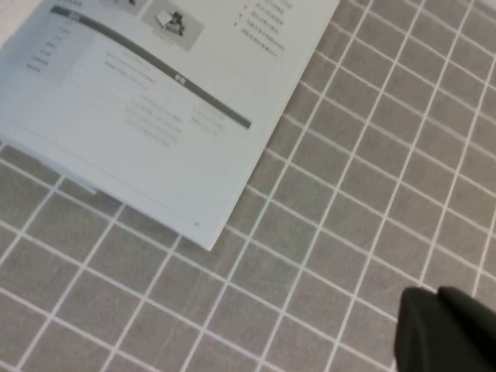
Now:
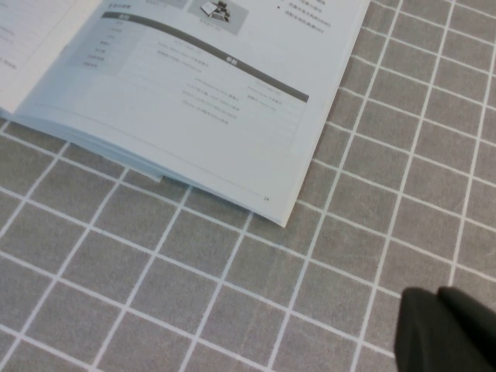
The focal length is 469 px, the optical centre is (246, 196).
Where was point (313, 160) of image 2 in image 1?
[247, 186]
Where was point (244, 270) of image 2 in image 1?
[167, 288]
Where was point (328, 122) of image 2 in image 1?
[267, 149]
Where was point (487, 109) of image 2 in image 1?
[414, 152]
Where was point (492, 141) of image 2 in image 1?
[411, 184]
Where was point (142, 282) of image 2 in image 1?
[69, 293]
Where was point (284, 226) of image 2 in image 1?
[209, 250]
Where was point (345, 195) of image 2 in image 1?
[270, 224]
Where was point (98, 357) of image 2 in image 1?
[22, 360]
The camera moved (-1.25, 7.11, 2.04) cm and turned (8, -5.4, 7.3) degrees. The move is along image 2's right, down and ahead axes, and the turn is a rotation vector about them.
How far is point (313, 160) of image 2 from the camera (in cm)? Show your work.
Match in image 1: (247, 186)
Lens distortion: small
Without the rotation = (247, 186) rotated by (-8, 5.4, -7.3) degrees = (294, 249)
Shift in y = 249 - 160 = 89 px
Pixels from centre = 249 - 196 = 53 px
Depth = (focal length * move down - pixels from centre * move ahead) / shift = (469 * 7.11 - 53 * 2.04) / 89 = (3334.59 - 108.12) / 89 = 3226.47 / 89 = 36.3 cm
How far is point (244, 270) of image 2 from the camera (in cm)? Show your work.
Match in image 1: (167, 288)
Lens distortion: small
Without the rotation = (167, 288) rotated by (-8, 5.4, -7.3) degrees = (226, 364)
Shift in y = 364 - 270 = 94 px
Pixels from centre = 364 - 196 = 168 px
Depth = (focal length * move down - pixels from centre * move ahead) / shift = (469 * 7.11 - 168 * 2.04) / 94 = (3334.59 - 342.72) / 94 = 2991.87 / 94 = 31.8 cm
